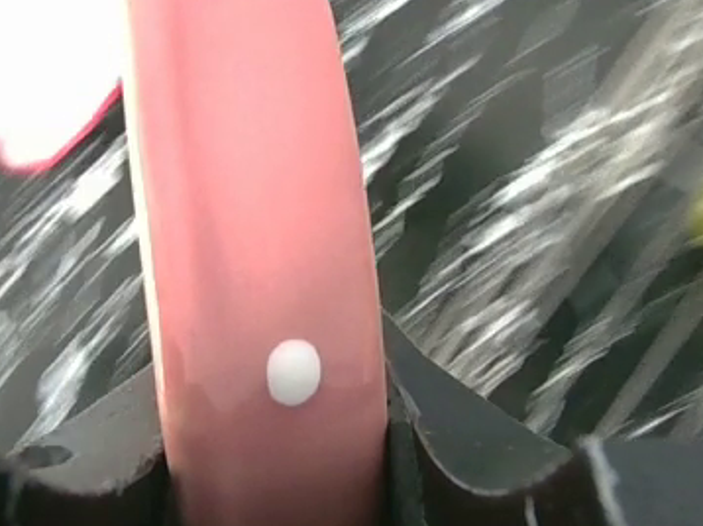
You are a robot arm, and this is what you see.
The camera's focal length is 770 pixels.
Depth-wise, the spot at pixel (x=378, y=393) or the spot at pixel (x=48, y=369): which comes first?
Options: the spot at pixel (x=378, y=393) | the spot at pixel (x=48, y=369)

the spot at pixel (x=378, y=393)

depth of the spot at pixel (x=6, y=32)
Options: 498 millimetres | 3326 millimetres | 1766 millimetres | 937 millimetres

498 millimetres

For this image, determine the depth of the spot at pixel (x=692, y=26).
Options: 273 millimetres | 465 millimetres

465 millimetres

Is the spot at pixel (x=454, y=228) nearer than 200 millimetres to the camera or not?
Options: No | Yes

No

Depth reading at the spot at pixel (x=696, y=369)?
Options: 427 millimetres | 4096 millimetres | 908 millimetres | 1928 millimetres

427 millimetres

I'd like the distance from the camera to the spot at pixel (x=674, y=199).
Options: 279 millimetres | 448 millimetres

448 millimetres

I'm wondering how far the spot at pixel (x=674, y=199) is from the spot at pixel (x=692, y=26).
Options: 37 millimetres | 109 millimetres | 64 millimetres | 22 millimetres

109 millimetres

